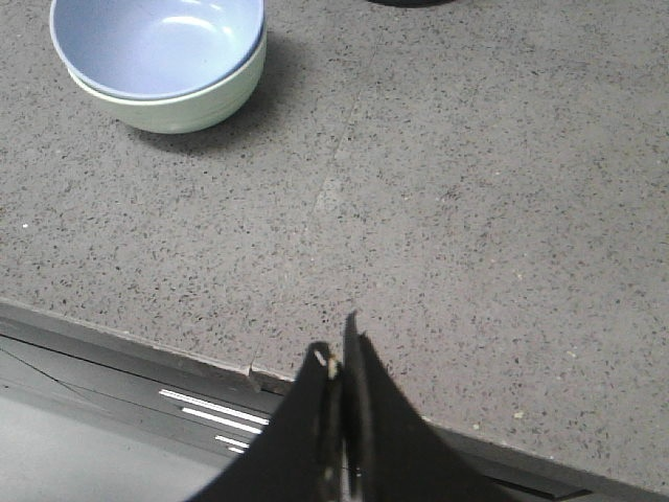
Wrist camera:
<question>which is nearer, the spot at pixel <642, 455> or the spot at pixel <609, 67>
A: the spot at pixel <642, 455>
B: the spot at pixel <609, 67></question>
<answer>A</answer>
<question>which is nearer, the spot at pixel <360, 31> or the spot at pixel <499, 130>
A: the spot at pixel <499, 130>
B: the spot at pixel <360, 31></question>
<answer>A</answer>
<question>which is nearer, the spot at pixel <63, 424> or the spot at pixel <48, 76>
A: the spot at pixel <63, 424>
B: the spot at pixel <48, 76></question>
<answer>B</answer>
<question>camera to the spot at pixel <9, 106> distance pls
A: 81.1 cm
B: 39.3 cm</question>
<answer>B</answer>
